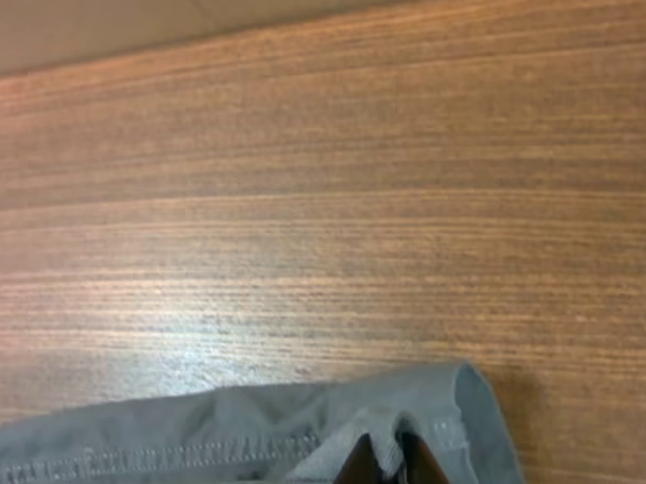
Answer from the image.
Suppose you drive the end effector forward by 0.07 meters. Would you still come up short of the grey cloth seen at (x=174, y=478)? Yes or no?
yes
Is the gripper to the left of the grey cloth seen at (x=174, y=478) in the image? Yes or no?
no
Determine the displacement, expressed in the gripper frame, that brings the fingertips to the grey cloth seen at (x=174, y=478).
left: 0.092 meters / down: 0.105 meters / forward: 0.095 meters
